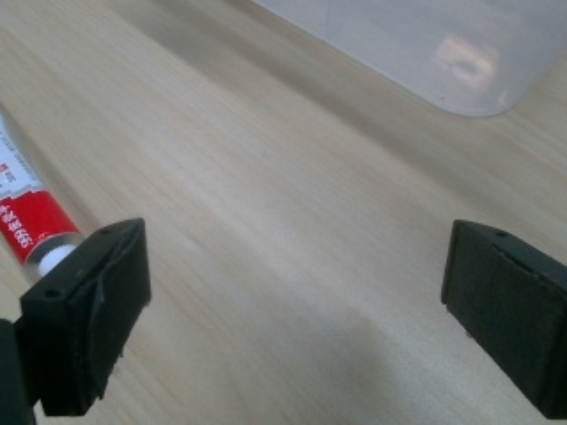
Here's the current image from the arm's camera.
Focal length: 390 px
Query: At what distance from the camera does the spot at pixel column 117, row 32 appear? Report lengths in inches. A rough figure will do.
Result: 8 inches
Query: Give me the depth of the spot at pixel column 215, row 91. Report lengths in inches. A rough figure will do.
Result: 7 inches
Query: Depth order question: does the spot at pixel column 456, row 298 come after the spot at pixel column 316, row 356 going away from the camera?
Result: no
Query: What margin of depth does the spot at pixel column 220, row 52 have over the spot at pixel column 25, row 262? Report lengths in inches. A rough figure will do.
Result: 3 inches
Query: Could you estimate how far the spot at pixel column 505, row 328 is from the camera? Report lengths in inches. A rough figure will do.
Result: 3 inches
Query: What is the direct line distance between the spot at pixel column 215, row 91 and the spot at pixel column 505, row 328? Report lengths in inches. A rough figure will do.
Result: 6 inches
